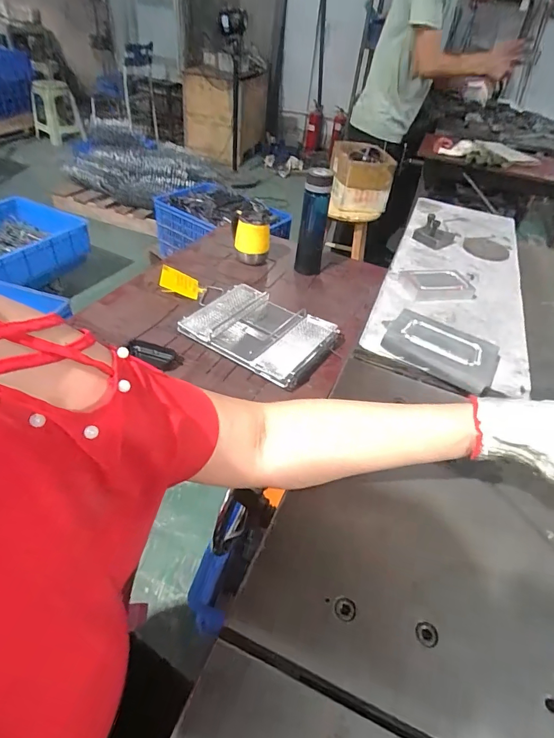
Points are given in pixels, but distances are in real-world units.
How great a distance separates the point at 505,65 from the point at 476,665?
7.395ft

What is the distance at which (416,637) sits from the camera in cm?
31.3

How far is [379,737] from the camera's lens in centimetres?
26.8

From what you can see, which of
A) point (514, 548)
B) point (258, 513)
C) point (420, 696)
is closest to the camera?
point (420, 696)

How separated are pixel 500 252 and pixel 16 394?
928 mm

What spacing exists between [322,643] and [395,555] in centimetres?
9.9

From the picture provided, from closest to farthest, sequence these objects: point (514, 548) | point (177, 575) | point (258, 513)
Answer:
1. point (514, 548)
2. point (258, 513)
3. point (177, 575)

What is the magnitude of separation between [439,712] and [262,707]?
0.12 meters

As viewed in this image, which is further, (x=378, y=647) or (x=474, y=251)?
(x=474, y=251)

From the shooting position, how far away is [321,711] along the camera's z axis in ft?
0.90

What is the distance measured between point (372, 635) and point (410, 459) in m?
0.14

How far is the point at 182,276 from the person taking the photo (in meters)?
1.10

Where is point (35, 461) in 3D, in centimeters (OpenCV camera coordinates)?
(-13.9, 5.3, 23.4)

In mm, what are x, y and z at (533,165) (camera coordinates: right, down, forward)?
(895, -709, 1413)

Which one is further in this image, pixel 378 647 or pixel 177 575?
pixel 177 575

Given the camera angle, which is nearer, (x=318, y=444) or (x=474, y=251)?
(x=318, y=444)

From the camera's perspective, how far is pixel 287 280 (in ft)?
4.01

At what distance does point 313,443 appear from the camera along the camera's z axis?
1.280 ft

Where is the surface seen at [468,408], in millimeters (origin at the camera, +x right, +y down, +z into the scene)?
(166, 34, 352)

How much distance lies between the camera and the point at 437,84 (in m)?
1.64

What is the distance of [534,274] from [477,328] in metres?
0.34

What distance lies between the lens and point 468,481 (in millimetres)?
422

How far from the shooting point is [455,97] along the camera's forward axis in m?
2.05
